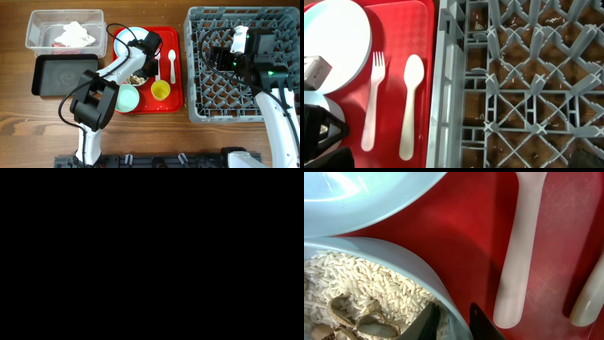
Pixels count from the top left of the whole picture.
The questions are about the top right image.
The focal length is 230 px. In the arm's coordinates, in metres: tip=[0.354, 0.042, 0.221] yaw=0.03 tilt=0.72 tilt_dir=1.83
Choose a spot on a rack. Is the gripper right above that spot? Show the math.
Rack: at (450, 90)
Where the gripper would land: (495, 144)
Error right in the picture ≈ -0.046 m
Error up in the picture ≈ 0.063 m
Picture right, in the arm's axes = (cos(yaw), sin(yaw)) = (cos(0.03), sin(0.03)) = (1.000, 0.030)
Picture up, in the arm's axes = (-sin(yaw), cos(yaw)) = (-0.030, 1.000)
Move = error right · picture right + error up · picture up = -0.046 · (1.000, 0.030) + 0.063 · (-0.030, 1.000) = (-0.048, 0.062) m
New position = tip + move = (0.354, 0.042) + (-0.048, 0.062) = (0.306, 0.104) m
Length of the move = √((-0.048)² + 0.062²) = 0.078 m
Lined up (within 0.02 m)? 0.078 ≥ 0.02, so no
